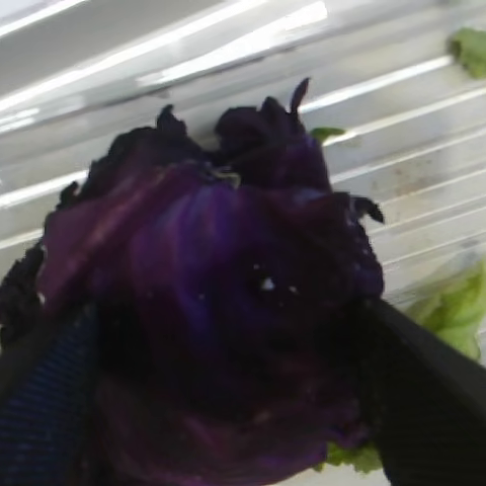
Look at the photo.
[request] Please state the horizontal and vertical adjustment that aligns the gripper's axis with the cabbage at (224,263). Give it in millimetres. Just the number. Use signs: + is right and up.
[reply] -1, 23
